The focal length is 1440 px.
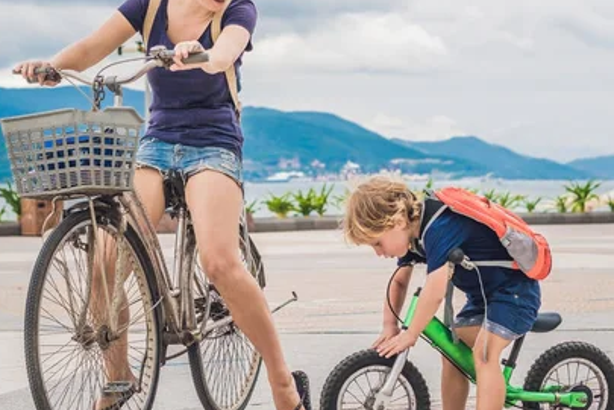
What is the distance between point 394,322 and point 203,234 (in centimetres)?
77

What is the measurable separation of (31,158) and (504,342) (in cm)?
175

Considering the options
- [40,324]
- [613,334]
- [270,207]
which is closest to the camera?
[40,324]

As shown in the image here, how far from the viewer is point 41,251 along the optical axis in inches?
183

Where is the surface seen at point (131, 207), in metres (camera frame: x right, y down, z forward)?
(-0.61, 0.01, 5.04)

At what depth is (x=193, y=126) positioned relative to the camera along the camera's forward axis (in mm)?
5325

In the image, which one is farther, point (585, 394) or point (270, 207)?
point (270, 207)

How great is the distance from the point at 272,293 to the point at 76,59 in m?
7.41

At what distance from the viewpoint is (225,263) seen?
5.30 m

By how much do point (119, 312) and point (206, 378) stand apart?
81cm

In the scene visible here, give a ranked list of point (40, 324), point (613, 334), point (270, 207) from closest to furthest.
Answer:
point (40, 324) → point (613, 334) → point (270, 207)

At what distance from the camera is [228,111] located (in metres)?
5.39

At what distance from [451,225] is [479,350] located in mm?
447

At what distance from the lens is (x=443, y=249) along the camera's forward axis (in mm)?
5022

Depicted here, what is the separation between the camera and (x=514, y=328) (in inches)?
200

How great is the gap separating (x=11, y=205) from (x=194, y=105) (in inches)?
900

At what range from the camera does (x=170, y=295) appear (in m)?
5.21

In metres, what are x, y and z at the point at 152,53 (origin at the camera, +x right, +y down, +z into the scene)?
(-0.52, -0.51, 4.86)

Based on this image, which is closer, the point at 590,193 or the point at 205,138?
the point at 205,138

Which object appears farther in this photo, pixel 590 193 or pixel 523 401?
pixel 590 193

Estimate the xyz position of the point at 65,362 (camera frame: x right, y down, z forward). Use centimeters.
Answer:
(-82, 53, 490)

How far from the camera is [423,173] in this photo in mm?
5665

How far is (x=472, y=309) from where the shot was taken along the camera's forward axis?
522 cm
